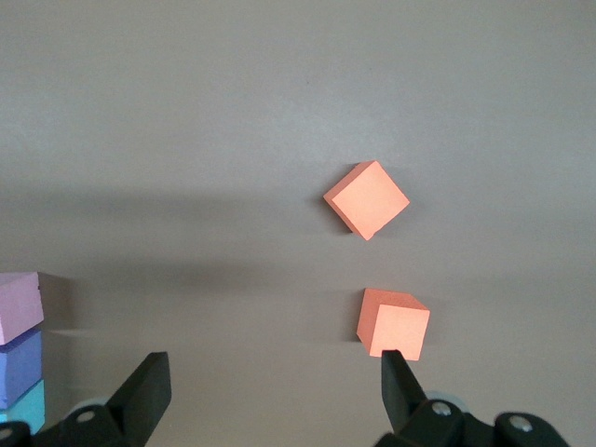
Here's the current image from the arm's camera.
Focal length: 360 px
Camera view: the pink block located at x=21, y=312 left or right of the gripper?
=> Left, as far as I can tell.
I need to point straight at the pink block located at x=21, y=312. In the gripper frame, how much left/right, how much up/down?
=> In the tool frame, pointing the fingers straight at the pink block located at x=21, y=312 calls for a shift of 0.288 metres to the left and 0.060 metres down.
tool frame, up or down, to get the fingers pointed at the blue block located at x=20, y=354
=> In the gripper's own frame, the vertical direction toward the blue block located at x=20, y=354 is down.
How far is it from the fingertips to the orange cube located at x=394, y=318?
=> roughly 0.266 metres
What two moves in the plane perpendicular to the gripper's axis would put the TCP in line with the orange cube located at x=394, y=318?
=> Go 0.118 metres to the right and 0.072 metres down.
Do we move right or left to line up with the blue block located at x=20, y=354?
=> Should be left.
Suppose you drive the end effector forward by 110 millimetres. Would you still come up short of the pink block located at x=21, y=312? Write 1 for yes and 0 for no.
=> 1
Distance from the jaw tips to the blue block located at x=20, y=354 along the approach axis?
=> Approx. 0.217 metres.
